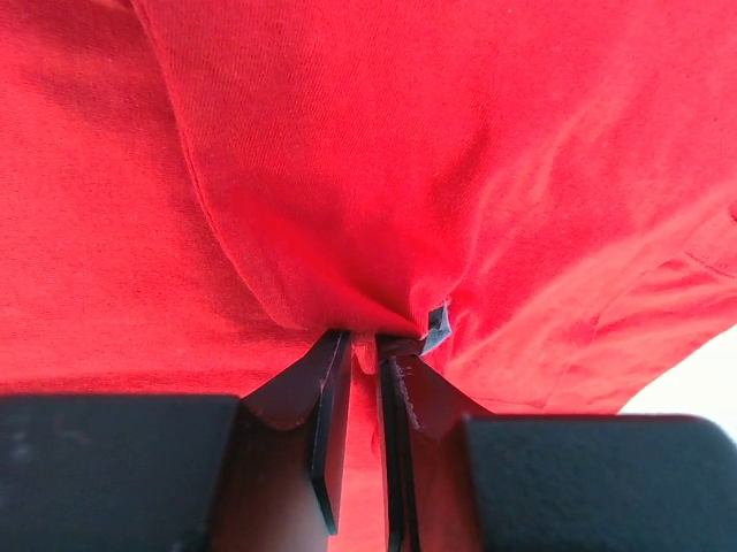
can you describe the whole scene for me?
red fabric, which looks like a garment, fills most of the view, with folds and a seam or edge running through it. two dark gripper fingers reach in from the bottom, with their tips at a fold near a small greyish piece. a patch of bright white surface shows at the lower right.

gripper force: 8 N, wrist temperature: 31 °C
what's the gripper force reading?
8 N

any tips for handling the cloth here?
pinch a fold and lift slowly

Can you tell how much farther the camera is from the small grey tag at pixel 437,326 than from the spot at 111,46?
Around 6.3 cm, I think.

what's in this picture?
a dark two-fingered gripper is up close to a bunched-up piece of red fabric, with a small greyish bit showing near the fingertips.

